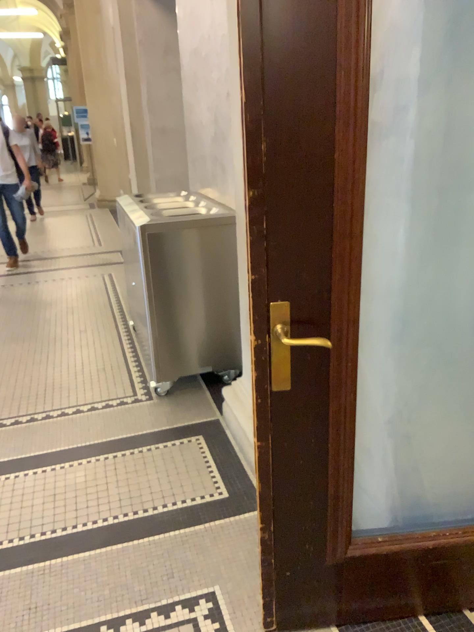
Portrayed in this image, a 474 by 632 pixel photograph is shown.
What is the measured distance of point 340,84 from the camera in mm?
1096

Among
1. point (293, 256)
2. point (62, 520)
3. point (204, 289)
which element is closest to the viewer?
point (293, 256)

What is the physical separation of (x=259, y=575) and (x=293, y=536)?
366 millimetres

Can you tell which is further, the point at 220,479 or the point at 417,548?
the point at 220,479

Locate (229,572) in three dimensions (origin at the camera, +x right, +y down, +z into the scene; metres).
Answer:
(-0.03, 0.91, 1.86)

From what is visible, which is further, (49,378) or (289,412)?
(49,378)

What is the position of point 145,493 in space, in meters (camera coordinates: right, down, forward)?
(-0.40, 0.77, 2.27)

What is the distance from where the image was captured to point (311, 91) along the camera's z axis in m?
1.11

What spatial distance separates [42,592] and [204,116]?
2675mm

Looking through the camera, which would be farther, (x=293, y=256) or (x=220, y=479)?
(x=220, y=479)

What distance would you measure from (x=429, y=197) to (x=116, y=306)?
3455 mm

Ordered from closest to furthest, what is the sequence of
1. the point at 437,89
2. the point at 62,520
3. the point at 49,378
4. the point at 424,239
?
the point at 437,89 → the point at 424,239 → the point at 62,520 → the point at 49,378

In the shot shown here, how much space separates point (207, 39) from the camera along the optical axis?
2986 mm

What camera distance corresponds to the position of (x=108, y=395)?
10.1 ft

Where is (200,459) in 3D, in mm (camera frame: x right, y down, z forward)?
(-178, 680, 2488)

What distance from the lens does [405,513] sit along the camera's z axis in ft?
5.92

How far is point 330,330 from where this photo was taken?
1.30 metres

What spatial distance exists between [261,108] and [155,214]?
1807 millimetres

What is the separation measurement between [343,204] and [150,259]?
1.70m

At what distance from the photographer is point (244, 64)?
107 centimetres

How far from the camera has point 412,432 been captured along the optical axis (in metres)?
1.70

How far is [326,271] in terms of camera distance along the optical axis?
1250 mm

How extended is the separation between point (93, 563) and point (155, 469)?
0.56 m
